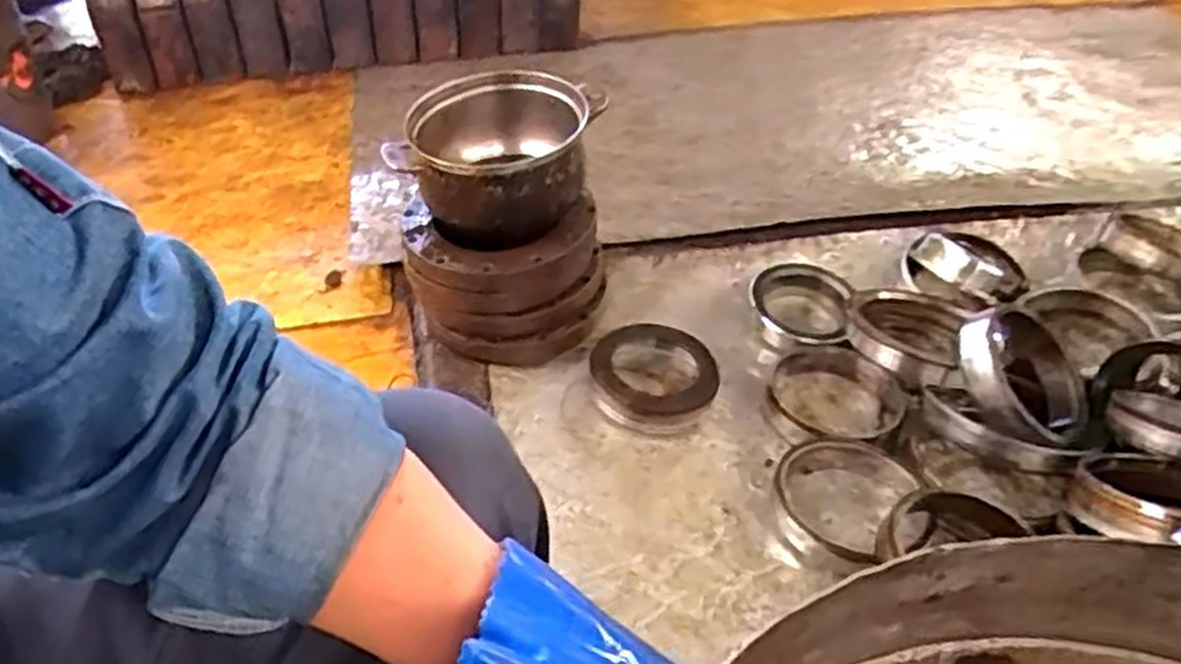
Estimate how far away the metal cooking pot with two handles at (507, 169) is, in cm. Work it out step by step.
Edge pixels: (381, 154), (585, 154)
Actual span ~ 26.2 cm
Span in the image = 585 - 381 = 204 px
Focal length ~ 840 px
Depth = focal length * actual span / span in the image = 840 * 26.2 / 204 = 107.9 cm
